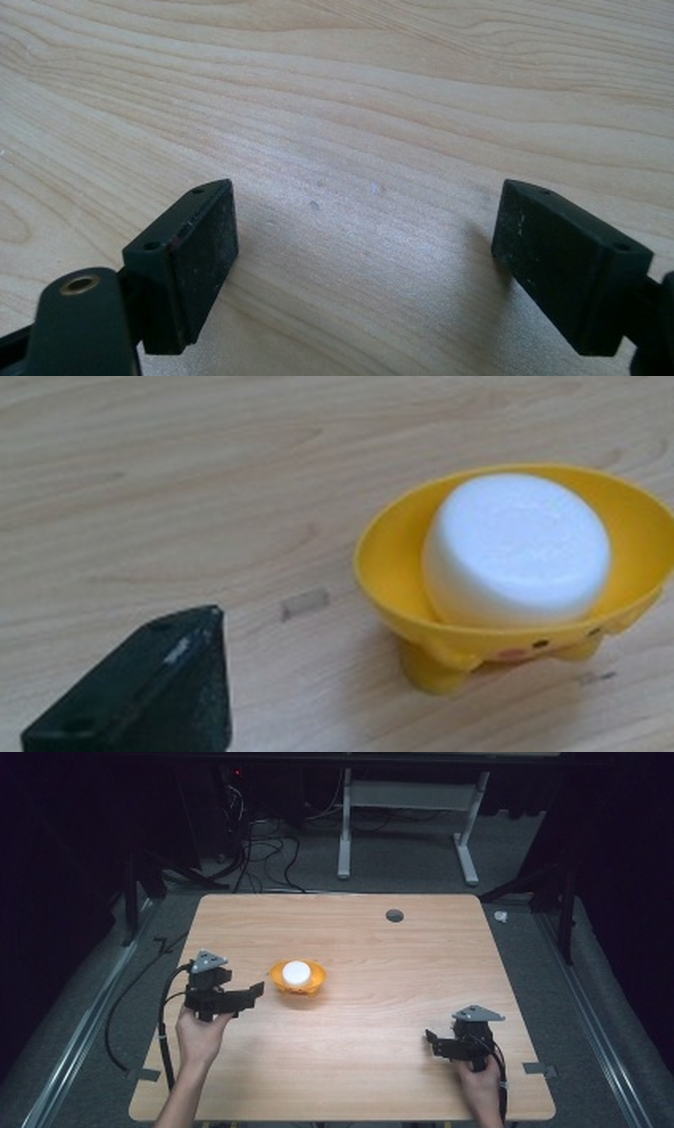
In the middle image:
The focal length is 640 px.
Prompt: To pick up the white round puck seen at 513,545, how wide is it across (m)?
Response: 0.06m

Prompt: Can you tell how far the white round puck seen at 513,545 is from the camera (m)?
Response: 0.22m

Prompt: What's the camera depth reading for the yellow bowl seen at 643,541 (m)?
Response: 0.25m

